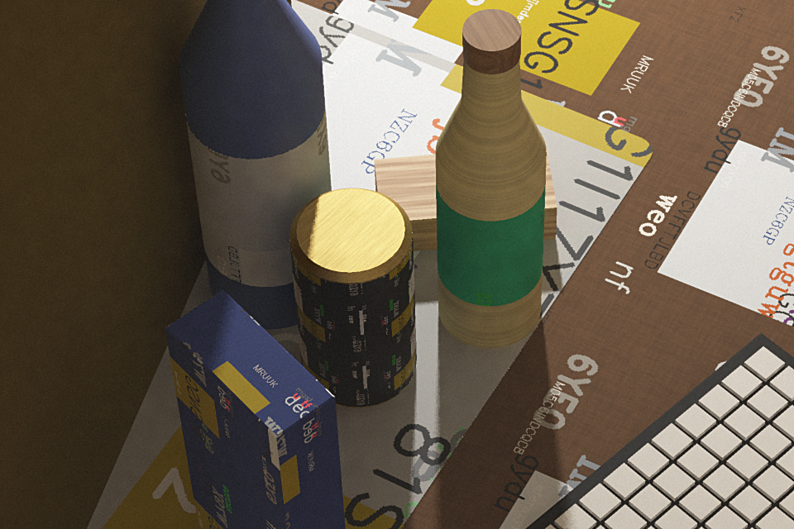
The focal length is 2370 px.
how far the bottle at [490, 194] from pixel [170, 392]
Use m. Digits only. 0.23
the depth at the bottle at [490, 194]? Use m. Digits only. 1.26
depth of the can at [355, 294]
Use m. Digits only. 1.26
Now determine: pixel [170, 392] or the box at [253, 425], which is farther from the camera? pixel [170, 392]
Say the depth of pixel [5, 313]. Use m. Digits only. 1.11
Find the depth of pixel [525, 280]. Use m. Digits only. 1.33
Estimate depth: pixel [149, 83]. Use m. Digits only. 1.24
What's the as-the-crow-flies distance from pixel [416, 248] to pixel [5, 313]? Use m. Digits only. 0.36
